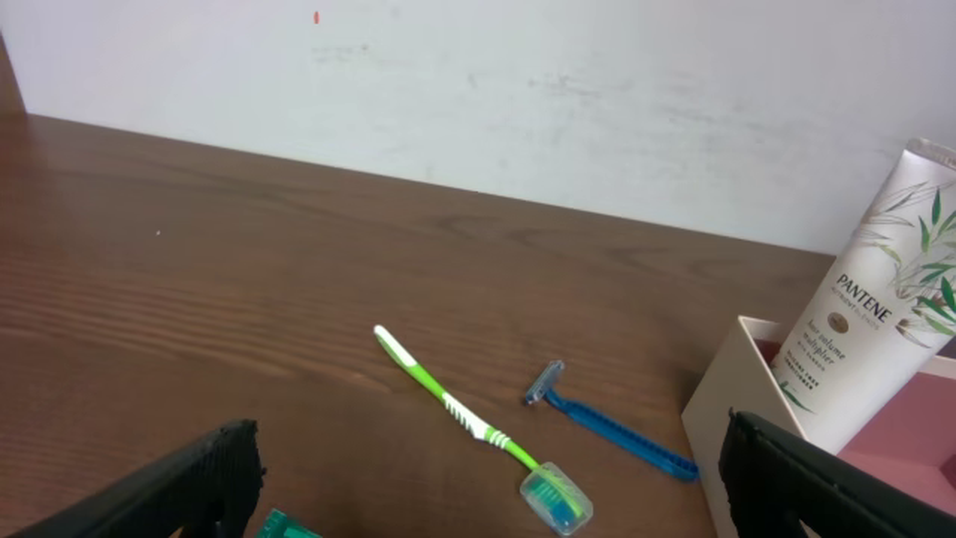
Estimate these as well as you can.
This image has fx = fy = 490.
The green toothbrush — how far ahead of the fingertips along the approach axis? (in centimeters) Round it. Leave out the unit. Answer: 11
Distance from the jaw tips to the white tube along the approach axis? (in centimeters) Round it. Leave out the unit. Answer: 12
Please give the horizontal and the vertical move that line up the jaws with the green toothbrush. (in centimeters) Round it. Answer: right 4, down 15
find the forward offset of the blue razor from the fingertips along the gripper's pointing direction
(in centimeters) Round it. Leave out the unit. Answer: 17
Give the lateral move that would center the gripper on the white tube. (in centimeters) Round it. Answer: right 19
Does the blue razor lie left or right of the jaws? Answer: right
